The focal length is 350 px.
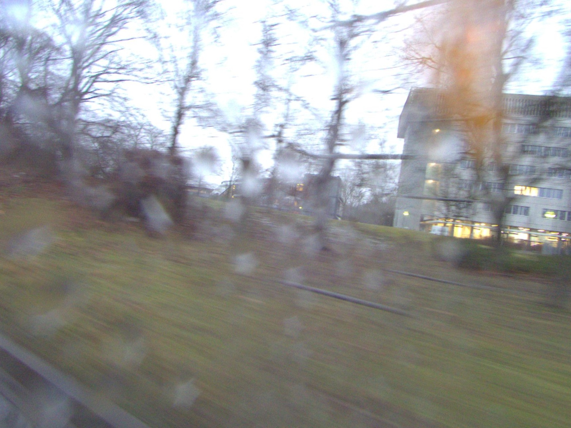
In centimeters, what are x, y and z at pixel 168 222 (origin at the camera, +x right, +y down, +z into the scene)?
(-385, 28, 1174)

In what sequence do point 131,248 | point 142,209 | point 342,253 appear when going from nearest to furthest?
1. point 131,248
2. point 142,209
3. point 342,253

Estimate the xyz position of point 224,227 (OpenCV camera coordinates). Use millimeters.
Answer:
(-2610, 564, 15250)

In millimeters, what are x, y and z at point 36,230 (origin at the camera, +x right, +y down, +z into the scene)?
(-6237, 403, 8984)

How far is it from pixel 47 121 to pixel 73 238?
17.7 feet

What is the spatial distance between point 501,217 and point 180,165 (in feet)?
40.3

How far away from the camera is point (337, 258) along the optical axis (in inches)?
509

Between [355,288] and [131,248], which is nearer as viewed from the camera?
[355,288]

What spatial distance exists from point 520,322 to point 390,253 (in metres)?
12.2

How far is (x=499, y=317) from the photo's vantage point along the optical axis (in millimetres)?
6128

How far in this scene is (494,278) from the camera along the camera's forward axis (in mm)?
12090

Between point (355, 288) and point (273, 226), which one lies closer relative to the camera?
point (355, 288)

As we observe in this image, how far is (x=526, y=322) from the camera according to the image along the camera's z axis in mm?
5918

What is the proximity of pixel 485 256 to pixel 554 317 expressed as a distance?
6990 mm

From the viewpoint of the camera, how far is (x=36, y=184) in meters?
13.2

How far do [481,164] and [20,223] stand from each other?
1070 cm

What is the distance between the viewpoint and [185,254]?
28.4ft

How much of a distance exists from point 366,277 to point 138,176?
729 cm

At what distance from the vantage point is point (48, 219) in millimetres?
9740

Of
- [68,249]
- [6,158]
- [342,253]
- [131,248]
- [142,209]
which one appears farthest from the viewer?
[6,158]

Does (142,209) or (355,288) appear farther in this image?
(142,209)

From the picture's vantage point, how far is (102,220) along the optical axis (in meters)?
10.2

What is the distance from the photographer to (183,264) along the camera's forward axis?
7.45 m
